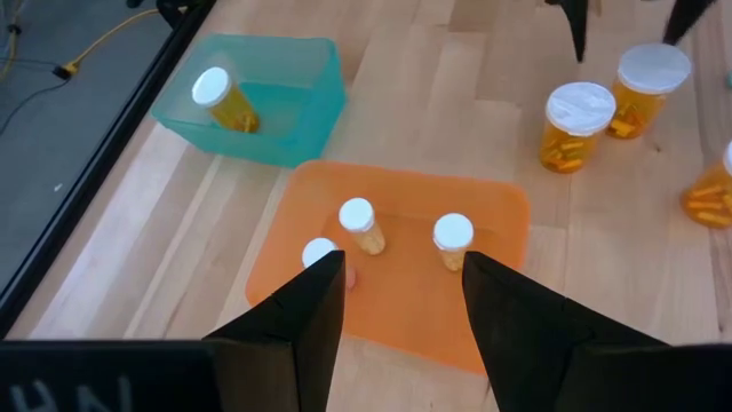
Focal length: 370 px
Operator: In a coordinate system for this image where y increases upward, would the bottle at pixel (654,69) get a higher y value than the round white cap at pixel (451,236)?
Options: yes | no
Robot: yes
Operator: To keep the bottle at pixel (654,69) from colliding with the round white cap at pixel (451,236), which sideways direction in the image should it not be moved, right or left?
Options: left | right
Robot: left
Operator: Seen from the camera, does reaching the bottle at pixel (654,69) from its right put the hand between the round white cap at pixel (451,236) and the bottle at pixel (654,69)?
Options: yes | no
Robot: no
